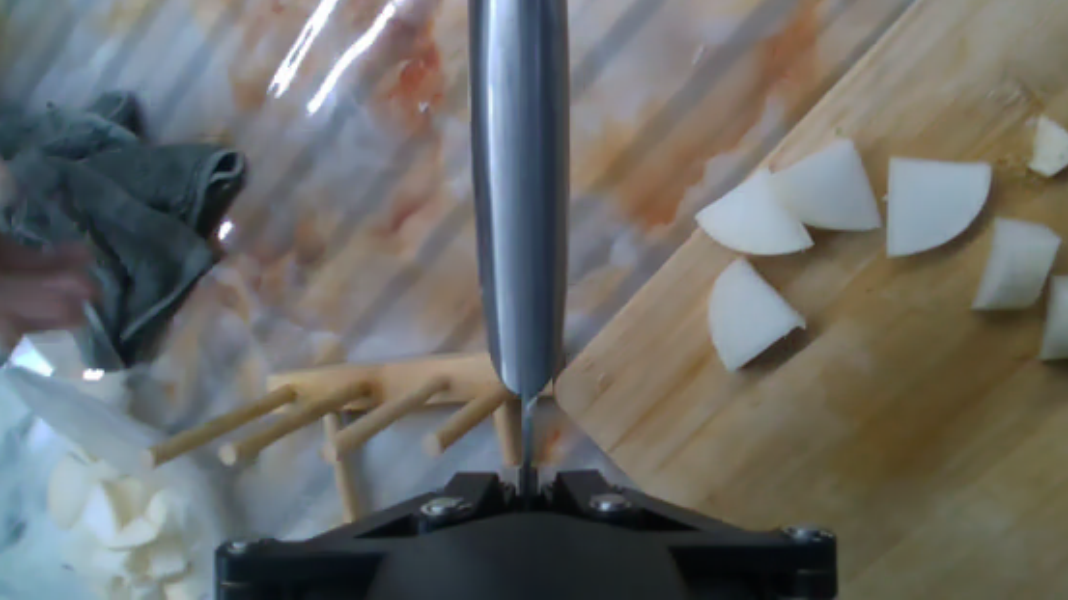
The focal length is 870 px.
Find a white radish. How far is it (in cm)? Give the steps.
Position in the image: (1024, 242)
Edge pixels: (1007, 308), (1030, 222)
Apparent size = sqrt((1030 - 1007)**2 + (308 - 222)**2) = 89 px
Actual size ~ 3.1 cm
Distance = focal length * actual size / apparent size = 870 * 3.1 / 89 = 30.3 cm
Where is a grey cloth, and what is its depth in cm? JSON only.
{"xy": [122, 195], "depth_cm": 44.8}
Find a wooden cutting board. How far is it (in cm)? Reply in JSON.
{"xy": [904, 435], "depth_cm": 33.7}
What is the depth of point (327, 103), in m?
0.430
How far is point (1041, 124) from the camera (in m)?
0.305
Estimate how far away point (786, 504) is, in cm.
35.8
